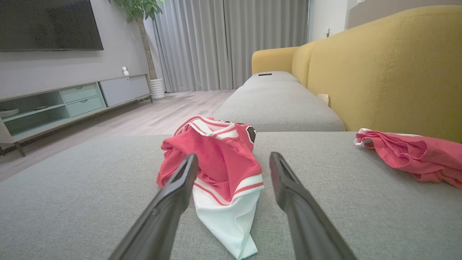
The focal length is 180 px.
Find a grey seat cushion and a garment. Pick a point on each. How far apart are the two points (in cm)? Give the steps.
Grey seat cushion: pixel (275, 105), depth ~ 77.1 cm
Garment: pixel (228, 183), depth ~ 23.3 cm
Difference across the image ~ 29.2 cm
Depth difference = 77.1 - 23.3 = 53.8 cm
Straight-line distance = sqrt(difference across the image**2 + depth difference**2) = sqrt(29.2**2 + 53.8**2) = 61.2 cm
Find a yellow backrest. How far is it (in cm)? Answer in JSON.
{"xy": [385, 66], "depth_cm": 49.1}
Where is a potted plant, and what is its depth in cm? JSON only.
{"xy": [140, 9], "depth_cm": 285.2}
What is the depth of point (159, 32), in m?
3.661
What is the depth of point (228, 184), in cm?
23.3
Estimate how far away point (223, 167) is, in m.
0.240
